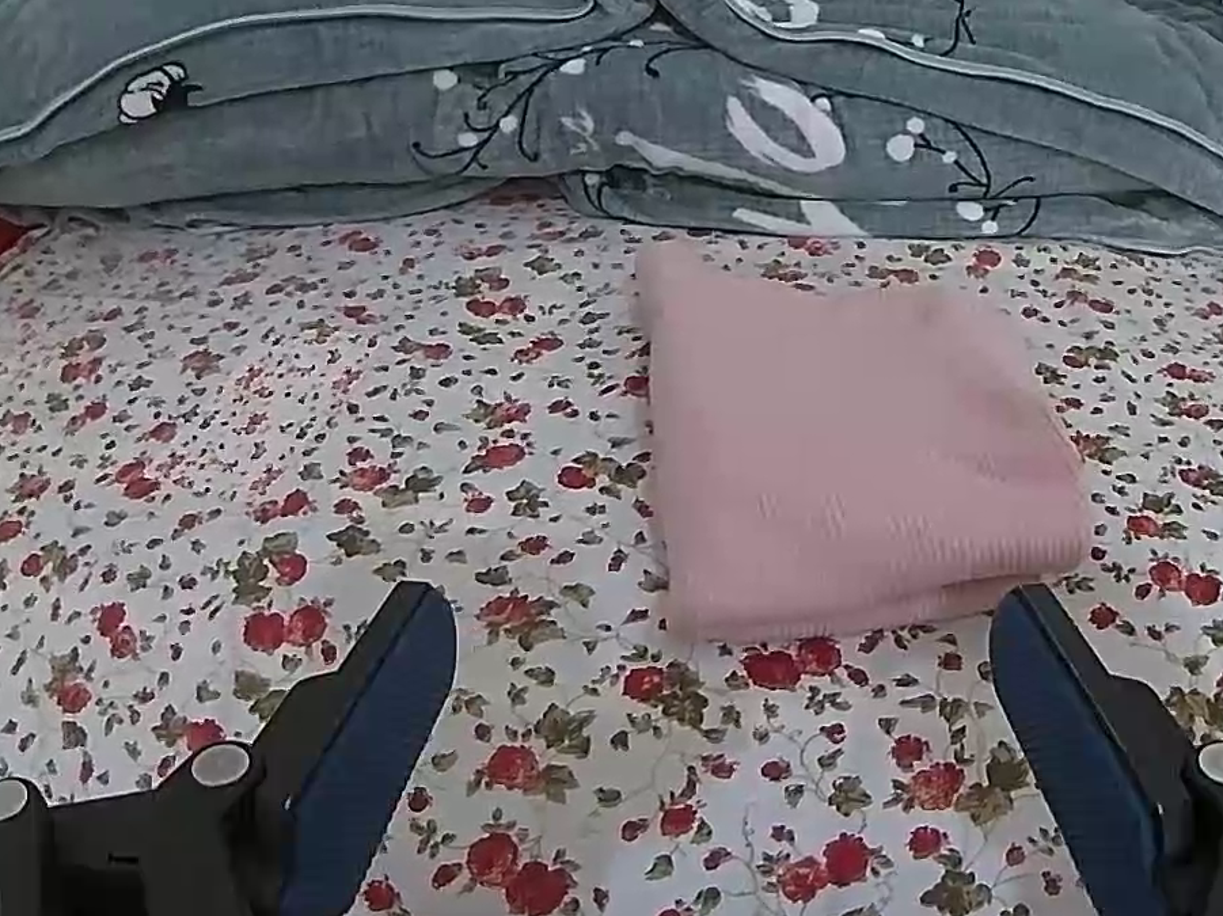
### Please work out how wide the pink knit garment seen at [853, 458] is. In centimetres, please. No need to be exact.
approx. 19 centimetres

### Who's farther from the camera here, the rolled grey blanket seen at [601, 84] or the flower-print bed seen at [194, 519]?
the rolled grey blanket

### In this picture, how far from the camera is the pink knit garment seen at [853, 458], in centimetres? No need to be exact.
approx. 36 centimetres

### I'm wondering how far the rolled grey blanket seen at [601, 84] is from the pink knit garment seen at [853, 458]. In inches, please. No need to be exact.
approx. 15 inches

